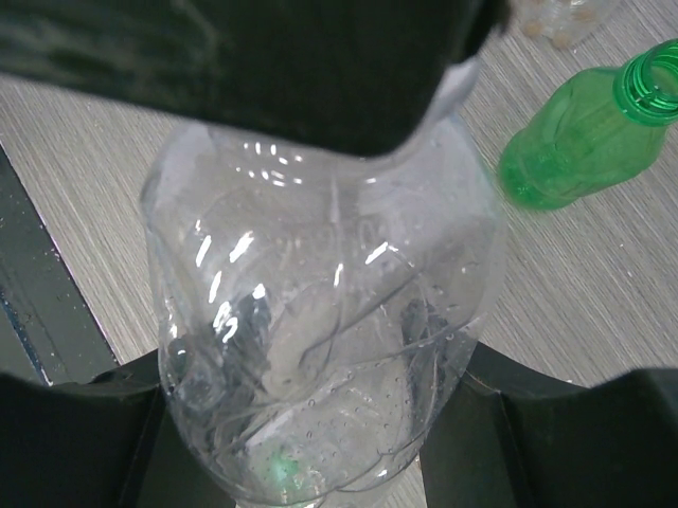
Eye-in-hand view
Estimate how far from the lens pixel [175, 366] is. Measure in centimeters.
roughly 8.2 centimeters
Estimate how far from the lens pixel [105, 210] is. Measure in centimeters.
roughly 34.1 centimeters
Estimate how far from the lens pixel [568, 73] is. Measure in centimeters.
roughly 31.6 centimeters
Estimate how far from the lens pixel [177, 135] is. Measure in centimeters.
roughly 33.9 centimeters
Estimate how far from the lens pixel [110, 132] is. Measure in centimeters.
roughly 34.6 centimeters
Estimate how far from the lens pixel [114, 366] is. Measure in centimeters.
roughly 33.1 centimeters
